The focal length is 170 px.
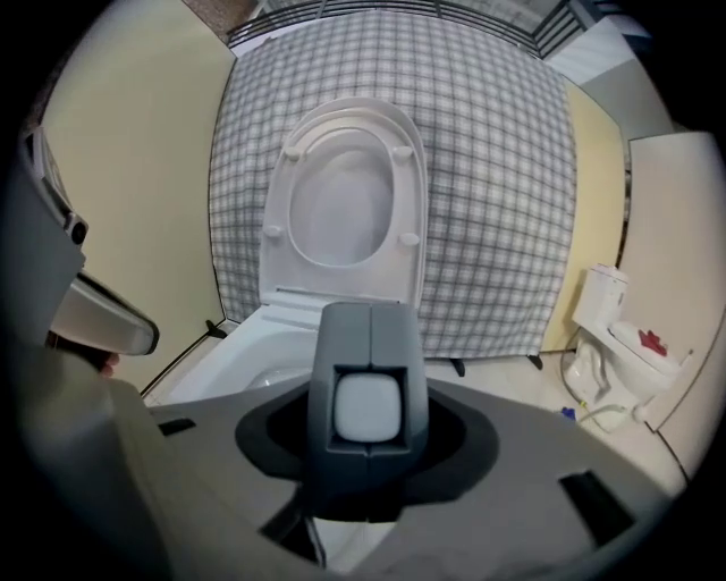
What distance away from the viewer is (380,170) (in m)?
0.365

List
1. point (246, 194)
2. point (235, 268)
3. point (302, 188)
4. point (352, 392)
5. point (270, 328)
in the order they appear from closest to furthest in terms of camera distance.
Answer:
point (352, 392) < point (270, 328) < point (302, 188) < point (246, 194) < point (235, 268)

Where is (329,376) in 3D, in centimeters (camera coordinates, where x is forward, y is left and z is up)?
(6.6, 1.4, -3.6)

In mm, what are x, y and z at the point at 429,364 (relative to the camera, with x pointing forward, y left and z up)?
(799, -334, -388)

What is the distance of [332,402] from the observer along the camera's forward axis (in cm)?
6.3

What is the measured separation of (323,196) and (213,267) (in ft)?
3.024

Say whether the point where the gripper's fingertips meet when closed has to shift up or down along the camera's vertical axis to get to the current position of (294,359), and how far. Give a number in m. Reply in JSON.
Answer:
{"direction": "down", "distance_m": 0.105}

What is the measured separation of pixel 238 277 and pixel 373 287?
81.2 centimetres

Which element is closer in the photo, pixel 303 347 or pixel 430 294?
pixel 303 347

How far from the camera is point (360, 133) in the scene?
0.310m

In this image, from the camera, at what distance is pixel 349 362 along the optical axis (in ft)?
0.223

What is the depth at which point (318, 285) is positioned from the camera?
386 mm

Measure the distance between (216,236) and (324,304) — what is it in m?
0.905

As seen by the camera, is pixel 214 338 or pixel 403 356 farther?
pixel 214 338

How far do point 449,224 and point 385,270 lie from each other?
39.1 cm

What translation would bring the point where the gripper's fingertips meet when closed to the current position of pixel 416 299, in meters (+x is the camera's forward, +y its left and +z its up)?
(0.257, -0.123, 0.031)

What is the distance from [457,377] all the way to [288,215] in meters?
0.934

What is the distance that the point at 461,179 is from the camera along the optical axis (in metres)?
0.508

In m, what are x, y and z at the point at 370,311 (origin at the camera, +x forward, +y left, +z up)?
(0.082, -0.003, -0.011)

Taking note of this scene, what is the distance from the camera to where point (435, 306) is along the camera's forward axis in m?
0.686

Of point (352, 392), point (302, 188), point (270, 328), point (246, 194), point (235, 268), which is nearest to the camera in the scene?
point (352, 392)

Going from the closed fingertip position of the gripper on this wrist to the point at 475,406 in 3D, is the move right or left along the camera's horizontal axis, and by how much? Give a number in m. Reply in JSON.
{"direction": "right", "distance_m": 0.052}

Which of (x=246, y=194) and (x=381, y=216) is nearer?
(x=381, y=216)

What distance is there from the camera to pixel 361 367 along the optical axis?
68 mm

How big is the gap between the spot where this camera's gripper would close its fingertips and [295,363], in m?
0.316

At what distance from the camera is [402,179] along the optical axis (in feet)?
1.024

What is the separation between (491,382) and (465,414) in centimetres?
94.5
